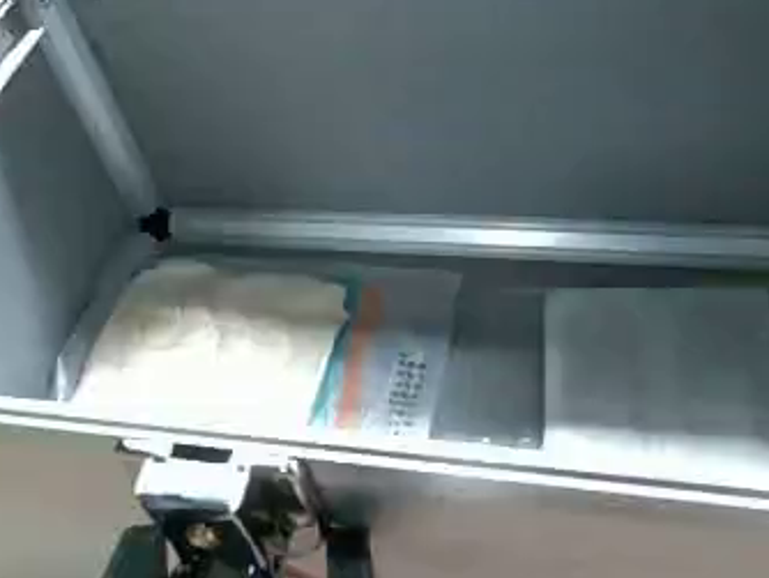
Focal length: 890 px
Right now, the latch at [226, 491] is 1.0 inches from the gripper tips.
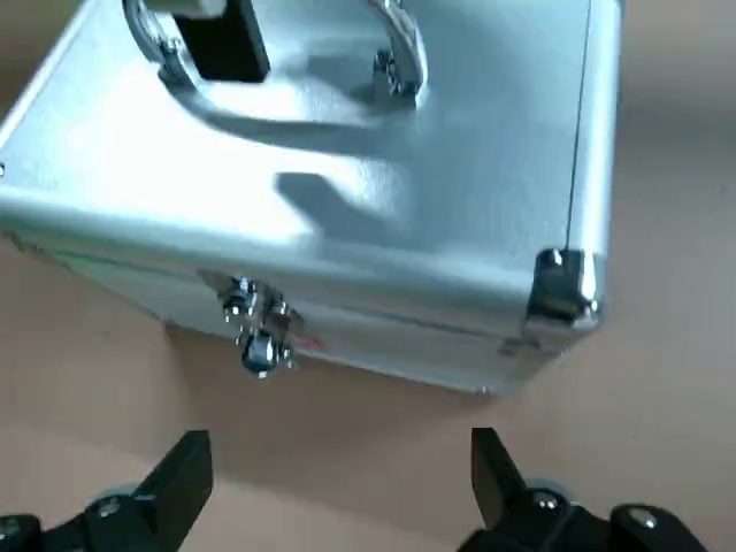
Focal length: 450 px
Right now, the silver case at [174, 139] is 5.0 inches from the gripper tips.
